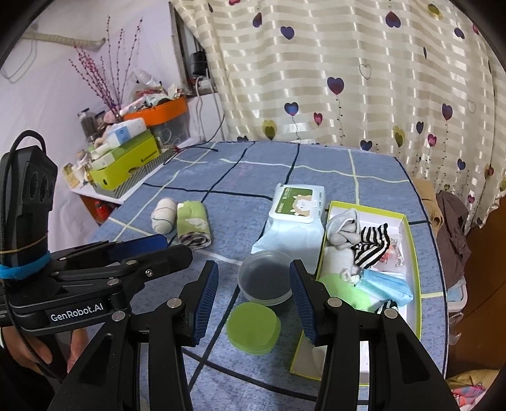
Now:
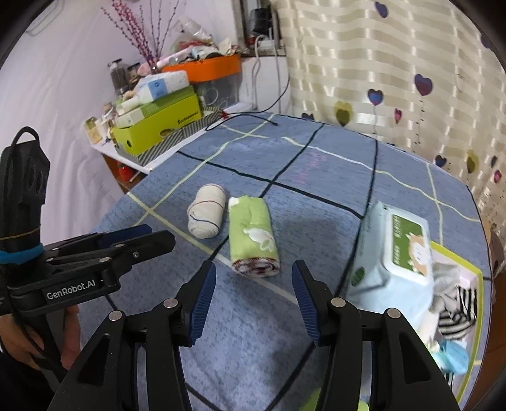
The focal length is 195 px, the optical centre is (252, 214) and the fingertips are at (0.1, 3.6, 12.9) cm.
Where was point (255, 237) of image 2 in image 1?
[192, 222]
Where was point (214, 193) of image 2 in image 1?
[167, 203]
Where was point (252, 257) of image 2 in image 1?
[189, 232]
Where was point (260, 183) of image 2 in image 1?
[201, 193]
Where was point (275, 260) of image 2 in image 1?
[206, 233]
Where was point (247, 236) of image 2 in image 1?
[187, 222]
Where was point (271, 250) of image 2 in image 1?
[203, 228]
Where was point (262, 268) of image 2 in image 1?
[198, 240]
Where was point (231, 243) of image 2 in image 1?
[178, 230]
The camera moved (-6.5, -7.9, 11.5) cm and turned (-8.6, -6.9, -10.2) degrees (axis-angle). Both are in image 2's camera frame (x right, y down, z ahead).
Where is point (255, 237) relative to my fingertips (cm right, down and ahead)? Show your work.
In image 1: (192, 222)
Lens distortion: small
Corrected for the turn = (192, 222) rotated by (8.6, 6.9, 10.2) degrees = (219, 184)
Disparity in y = 184 - 237 = -53 px
Pixels from centre = 184 - 214 = -30 px
Depth = (focal length * move down - pixels from centre * move ahead) / disparity = (195 * (-7.9) - (-30) * 11.5) / (-53) = (-1540.5 - (-345)) / (-53) = -1195.5 / (-53) = 22.6 cm
Right of the camera = (x - centre x) * depth / focal length = (255 - 252) * 22.6 / 195 = 0.3 cm
Down from the camera = (y - centre y) * depth / focal length = (237 - 214) * 22.6 / 195 = 2.7 cm
Offset = (right, down, depth) - fingertips = (0.3, 2.7, 22.6) - (0.1, 3.6, 12.9) = (0.2, -0.9, 9.7) cm
Would closing now pinch that exact spot? no
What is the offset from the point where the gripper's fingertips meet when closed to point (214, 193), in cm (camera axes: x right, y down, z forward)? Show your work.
In image 1: (167, 203)
Lens distortion: too large to triangulate
Depth by eye ≈ 27.7 cm
Right of the camera = (x - centre x) * depth / focal length = (214 - 252) * 27.7 / 195 = -5.4 cm
Down from the camera = (y - centre y) * depth / focal length = (193 - 214) * 27.7 / 195 = -3.0 cm
Offset = (right, down, depth) - fingertips = (-5.4, -3.0, 27.7) - (0.1, 3.6, 12.9) = (-5.5, -6.6, 14.8) cm
Would closing now pinch that exact spot? no
